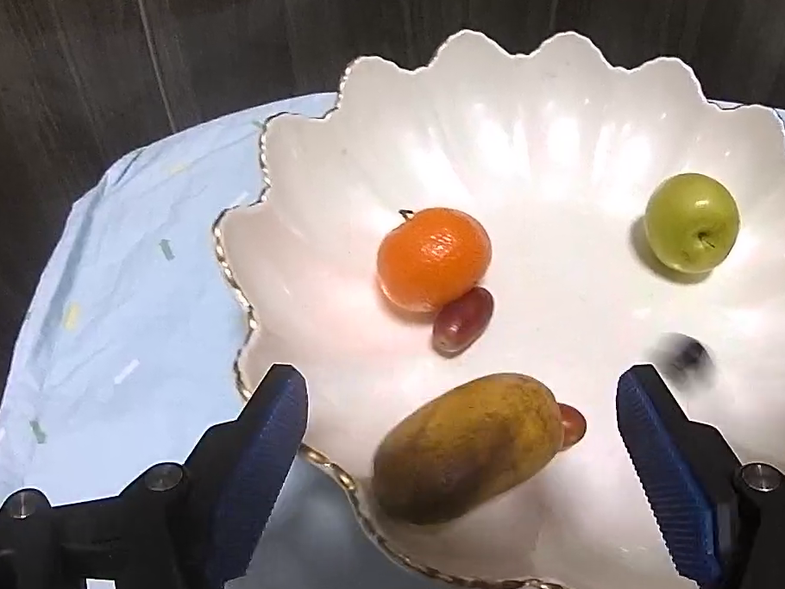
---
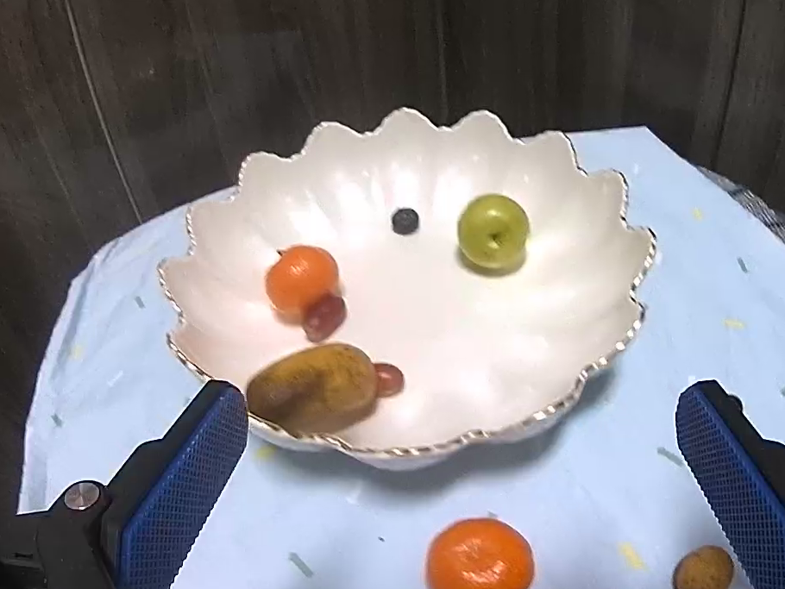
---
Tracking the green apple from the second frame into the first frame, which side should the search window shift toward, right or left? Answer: right
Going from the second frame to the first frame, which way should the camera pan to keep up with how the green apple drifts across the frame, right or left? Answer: right
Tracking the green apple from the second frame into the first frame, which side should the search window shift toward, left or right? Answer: right
